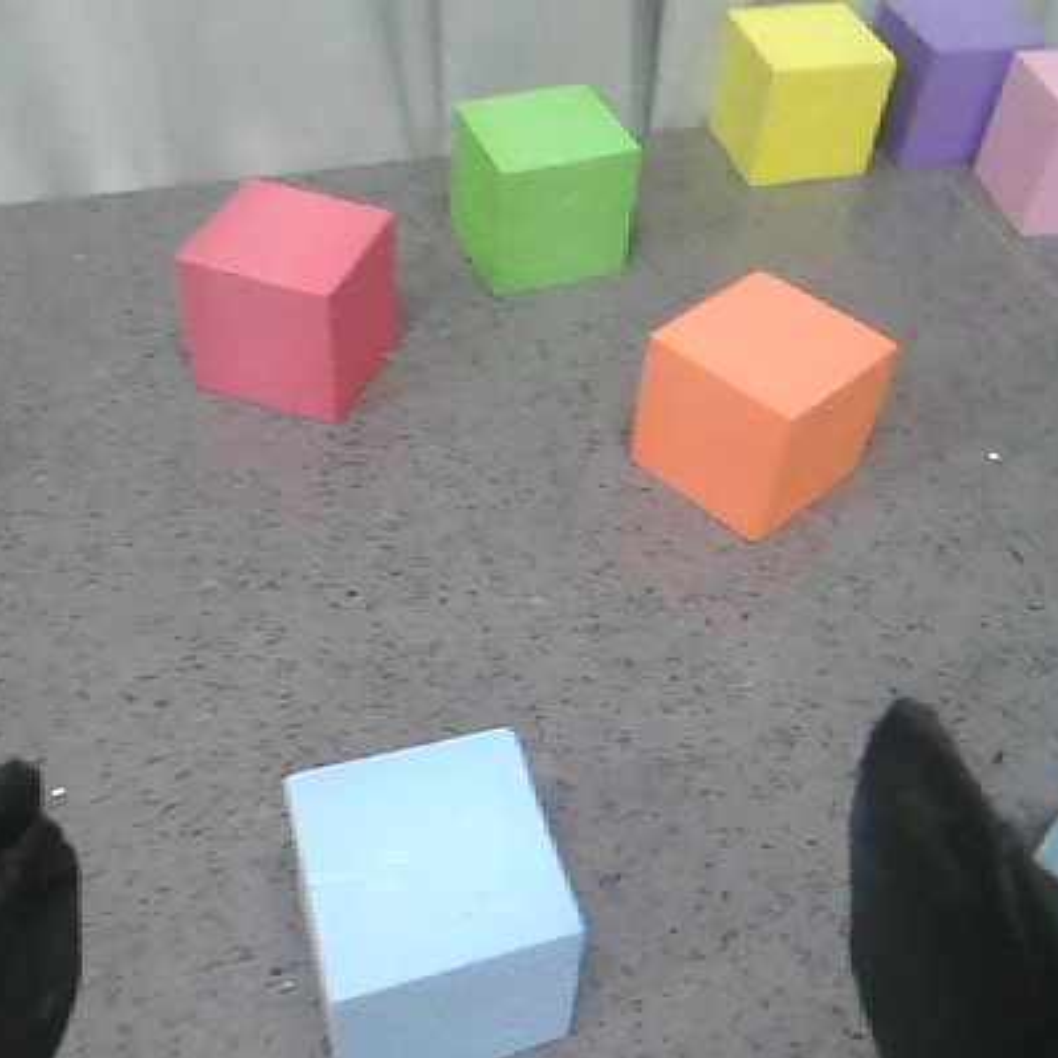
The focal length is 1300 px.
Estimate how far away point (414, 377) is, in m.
0.519
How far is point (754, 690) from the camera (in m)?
0.417
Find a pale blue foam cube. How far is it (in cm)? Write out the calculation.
Pixel: (449, 929)
Edges: (313, 939), (566, 883)
Span in pixels = sqrt((566 - 313)^2 + (939 - 883)^2) = 259 px
Actual span ≈ 5.9 cm
Distance from the camera = focal length * actual span / span in pixels = 1300 * 5.9 / 259 = 29.6 cm
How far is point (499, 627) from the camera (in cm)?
43.2
